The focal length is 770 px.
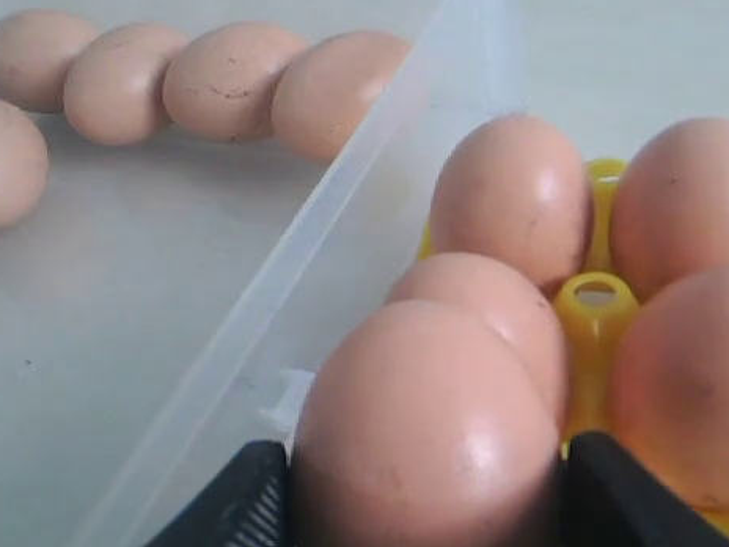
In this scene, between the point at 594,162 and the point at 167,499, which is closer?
the point at 167,499

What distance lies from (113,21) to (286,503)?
0.982 ft

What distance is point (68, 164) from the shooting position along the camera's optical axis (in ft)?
1.110

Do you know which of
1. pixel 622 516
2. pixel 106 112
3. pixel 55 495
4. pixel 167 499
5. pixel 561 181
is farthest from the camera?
pixel 106 112

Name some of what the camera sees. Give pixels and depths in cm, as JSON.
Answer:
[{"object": "brown egg", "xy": [421, 451], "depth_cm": 9.9}]

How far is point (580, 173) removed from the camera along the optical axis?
7.14 inches

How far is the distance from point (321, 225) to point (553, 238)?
54 mm

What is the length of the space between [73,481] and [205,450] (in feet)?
0.331

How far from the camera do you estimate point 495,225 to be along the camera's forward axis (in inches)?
6.98

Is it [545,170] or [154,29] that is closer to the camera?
[545,170]

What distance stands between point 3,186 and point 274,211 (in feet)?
0.299

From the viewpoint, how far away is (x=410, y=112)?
216 mm

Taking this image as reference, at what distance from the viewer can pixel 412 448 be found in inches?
3.90

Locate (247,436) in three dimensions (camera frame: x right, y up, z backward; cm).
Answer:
(-2.4, -3.4, -16.3)

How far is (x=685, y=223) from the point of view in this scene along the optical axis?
0.165 meters

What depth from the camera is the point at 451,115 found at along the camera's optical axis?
0.248 metres

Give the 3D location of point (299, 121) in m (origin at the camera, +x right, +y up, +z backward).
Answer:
(-0.021, 0.050, -0.260)

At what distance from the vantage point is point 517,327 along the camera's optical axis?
0.474ft
